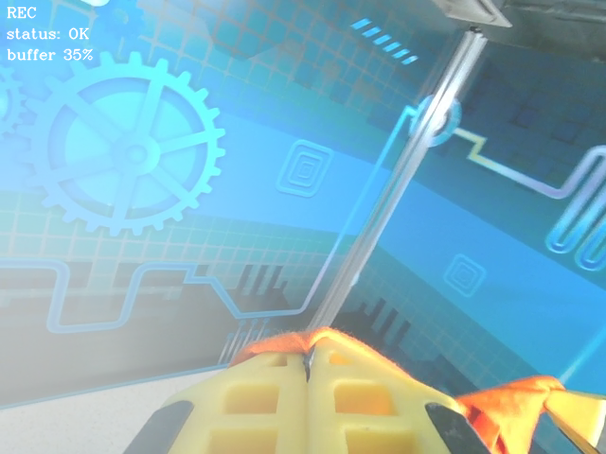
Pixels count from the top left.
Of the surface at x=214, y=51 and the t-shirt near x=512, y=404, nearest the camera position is the t-shirt near x=512, y=404.
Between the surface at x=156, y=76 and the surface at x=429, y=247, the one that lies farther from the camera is the surface at x=429, y=247.
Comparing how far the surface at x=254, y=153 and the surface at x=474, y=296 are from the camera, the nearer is the surface at x=254, y=153.
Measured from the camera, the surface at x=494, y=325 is seven hundred forty millimetres away.
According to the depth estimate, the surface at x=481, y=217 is seven hundred seventy-five millimetres from the camera.
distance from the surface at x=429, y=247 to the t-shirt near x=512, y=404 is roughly six hundred eight millimetres
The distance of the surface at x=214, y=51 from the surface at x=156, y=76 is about ninety-four millimetres.
